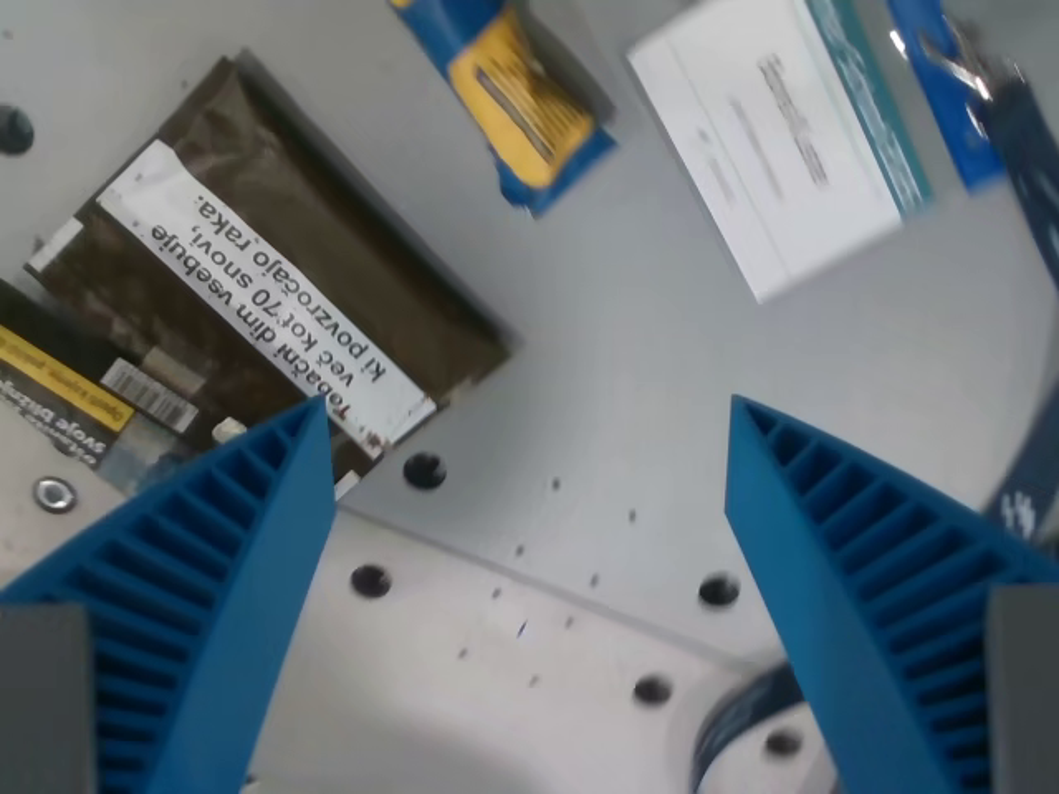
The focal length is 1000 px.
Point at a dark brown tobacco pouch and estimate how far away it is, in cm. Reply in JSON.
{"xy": [282, 315], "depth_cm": 38.5}
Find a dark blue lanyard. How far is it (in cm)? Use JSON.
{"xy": [977, 75], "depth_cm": 34.5}
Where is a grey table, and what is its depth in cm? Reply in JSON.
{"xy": [662, 414], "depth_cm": 40.5}
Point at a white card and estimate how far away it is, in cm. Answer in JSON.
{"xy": [786, 139], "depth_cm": 35.9}
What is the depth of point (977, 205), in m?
0.368
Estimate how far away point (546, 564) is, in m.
0.436
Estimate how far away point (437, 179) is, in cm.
36.6
